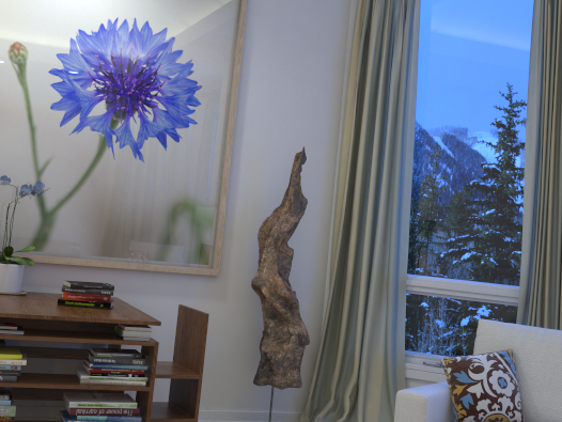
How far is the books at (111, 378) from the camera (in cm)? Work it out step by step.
Edges: (75, 371), (144, 384)
True size ≈ 26.6 cm
Size in pixels = sqrt((144 - 75)^2 + (384 - 371)^2) = 70 px
Focal length ≈ 950 px
Distance = focal length * true size / size in pixels = 950 * 26.6 / 70 = 361.0 cm
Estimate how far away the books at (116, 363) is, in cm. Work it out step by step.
Edges: (86, 363), (148, 363)
True size ≈ 23.5 cm
Size in pixels = 148 - 86 = 62 px
Distance = focal length * true size / size in pixels = 950 * 23.5 / 62 = 360.1 cm
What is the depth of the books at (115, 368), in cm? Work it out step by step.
Edges: (82, 365), (145, 371)
True size ≈ 23.9 cm
Size in pixels = sqrt((145 - 82)^2 + (371 - 365)^2) = 63 px
Distance = focal length * true size / size in pixels = 950 * 23.9 / 63 = 360.4 cm
